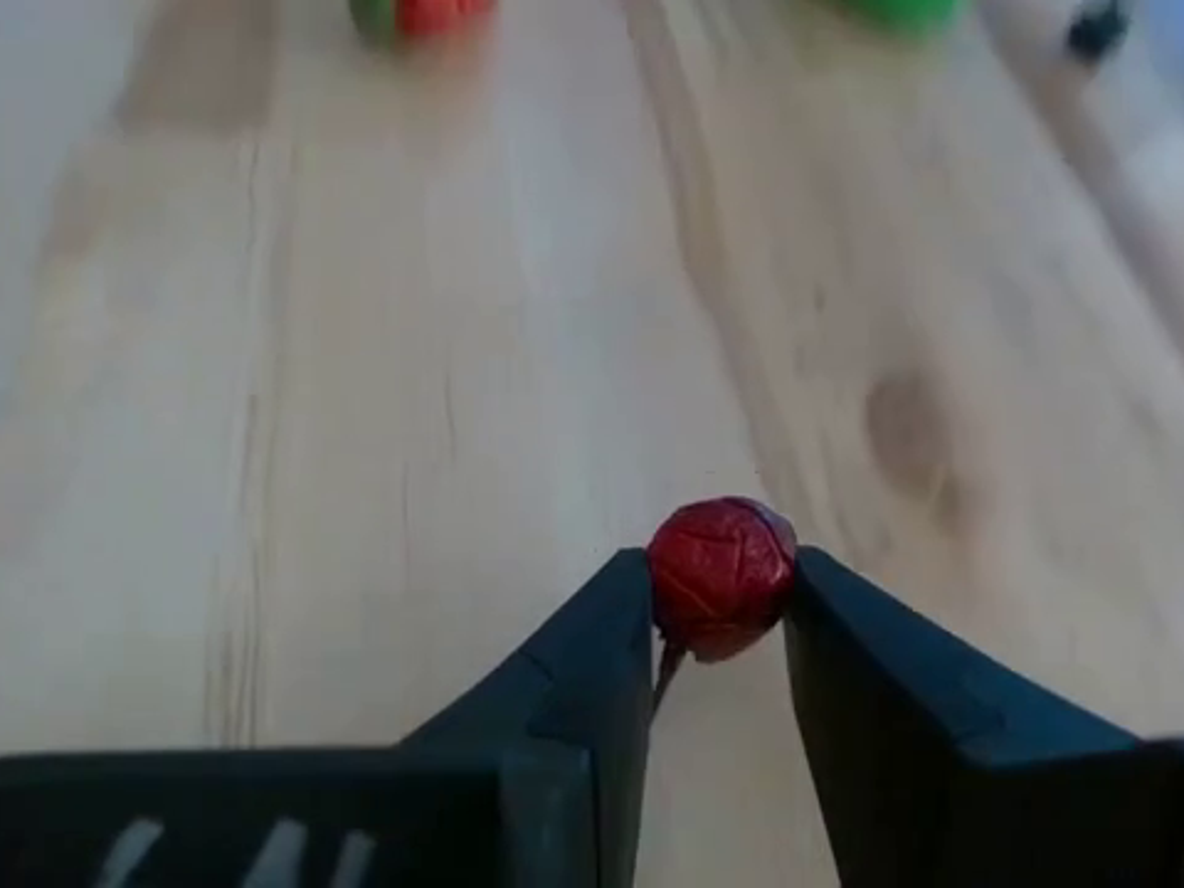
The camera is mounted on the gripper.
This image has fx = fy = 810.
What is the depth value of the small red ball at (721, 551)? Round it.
About 4 in
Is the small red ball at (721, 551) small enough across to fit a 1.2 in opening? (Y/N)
Y
